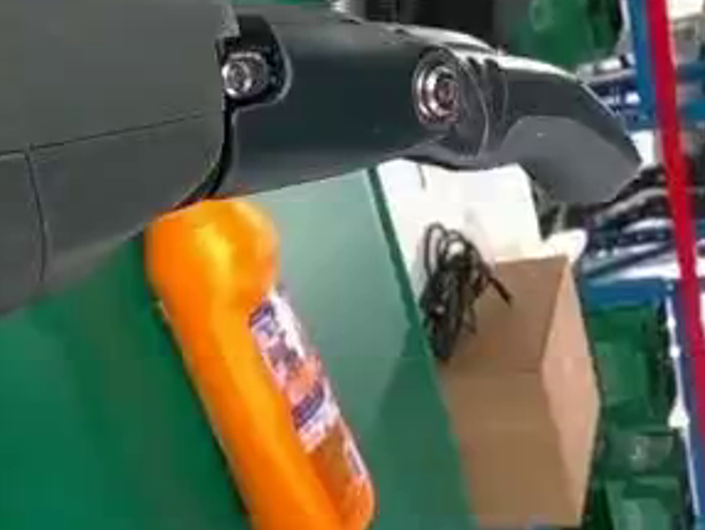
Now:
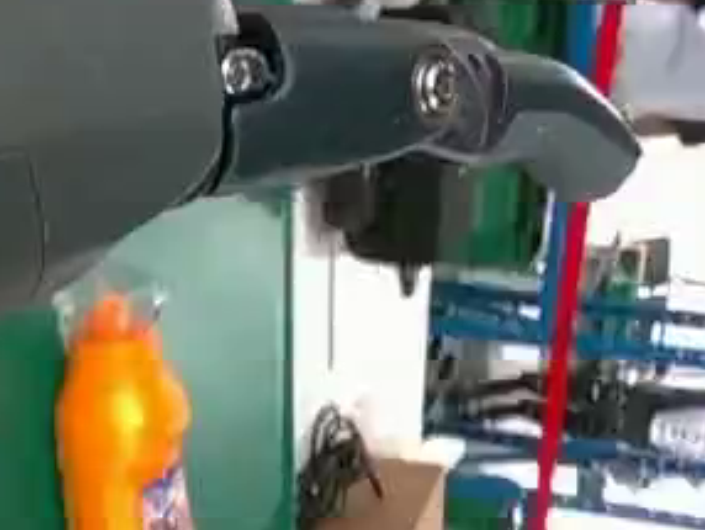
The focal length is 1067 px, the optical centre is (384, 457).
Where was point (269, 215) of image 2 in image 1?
hidden
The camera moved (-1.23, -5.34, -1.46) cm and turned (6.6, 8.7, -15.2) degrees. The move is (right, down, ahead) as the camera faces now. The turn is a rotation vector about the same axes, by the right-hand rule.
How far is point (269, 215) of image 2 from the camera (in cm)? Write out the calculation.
In image 1: hidden, so can't triangulate
Estimated depth: about 81.8 cm
